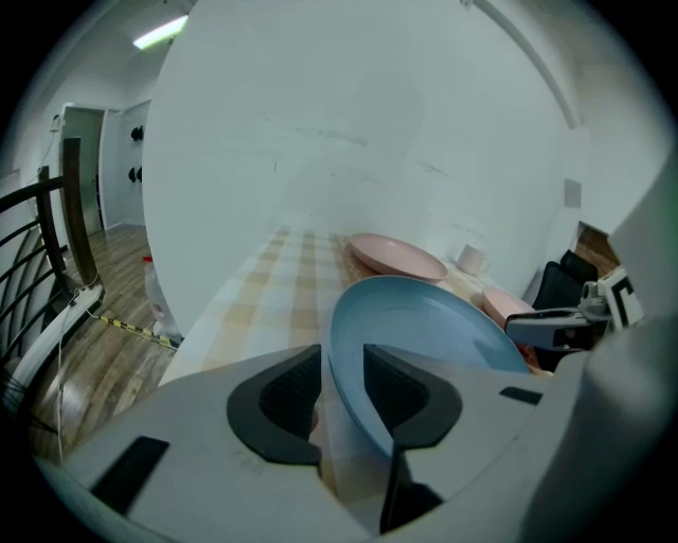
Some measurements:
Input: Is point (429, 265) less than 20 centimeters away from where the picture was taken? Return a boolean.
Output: false
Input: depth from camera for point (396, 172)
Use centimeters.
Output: about 42.4 centimeters
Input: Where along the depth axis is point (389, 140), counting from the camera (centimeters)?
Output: about 37.7 centimeters
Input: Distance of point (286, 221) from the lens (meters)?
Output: about 0.455 meters
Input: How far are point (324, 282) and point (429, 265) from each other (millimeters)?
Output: about 307 millimeters
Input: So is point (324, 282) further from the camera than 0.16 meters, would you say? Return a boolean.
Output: true
